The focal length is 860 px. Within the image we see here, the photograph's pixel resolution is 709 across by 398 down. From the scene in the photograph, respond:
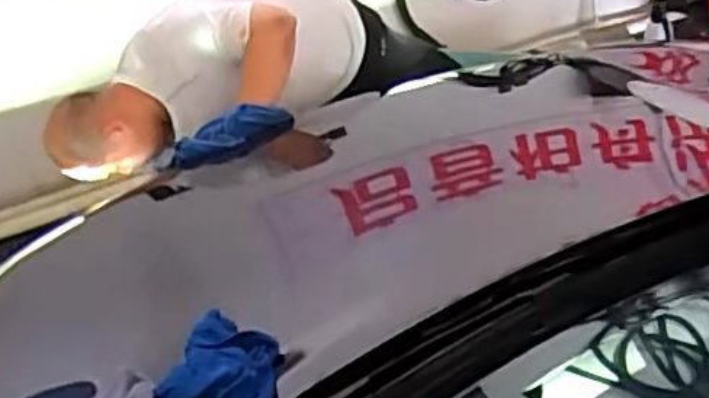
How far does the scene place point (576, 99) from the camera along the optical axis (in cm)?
217.8

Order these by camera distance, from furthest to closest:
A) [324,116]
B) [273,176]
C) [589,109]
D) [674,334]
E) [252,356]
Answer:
[589,109] → [324,116] → [273,176] → [674,334] → [252,356]

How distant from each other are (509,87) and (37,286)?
1.146 m

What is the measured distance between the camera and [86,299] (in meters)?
2.028

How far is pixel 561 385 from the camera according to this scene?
144.2 centimetres

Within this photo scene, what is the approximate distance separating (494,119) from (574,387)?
751 mm

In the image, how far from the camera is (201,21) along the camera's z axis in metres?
1.839

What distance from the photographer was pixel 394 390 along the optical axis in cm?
98.0

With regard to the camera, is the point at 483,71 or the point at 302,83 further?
the point at 302,83

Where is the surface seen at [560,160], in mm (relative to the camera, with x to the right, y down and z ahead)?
(479, -90, 1959)

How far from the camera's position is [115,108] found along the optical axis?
202.5 centimetres

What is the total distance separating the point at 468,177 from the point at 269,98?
1.621 ft

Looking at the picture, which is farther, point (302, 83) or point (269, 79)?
point (302, 83)

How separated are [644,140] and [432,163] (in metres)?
0.551

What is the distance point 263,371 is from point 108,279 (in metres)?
1.055

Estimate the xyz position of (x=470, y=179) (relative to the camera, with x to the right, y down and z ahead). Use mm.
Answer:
(276, -48, 2025)

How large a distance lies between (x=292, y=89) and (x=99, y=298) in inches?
25.77

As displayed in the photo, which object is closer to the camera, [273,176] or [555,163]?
[273,176]

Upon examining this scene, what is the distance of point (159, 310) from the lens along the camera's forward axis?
1.989 metres

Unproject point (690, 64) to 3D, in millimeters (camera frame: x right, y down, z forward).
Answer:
(739, -295, 1804)

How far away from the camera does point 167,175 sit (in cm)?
174.5

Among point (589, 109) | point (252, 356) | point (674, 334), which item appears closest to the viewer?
point (252, 356)

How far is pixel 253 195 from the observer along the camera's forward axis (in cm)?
177.6
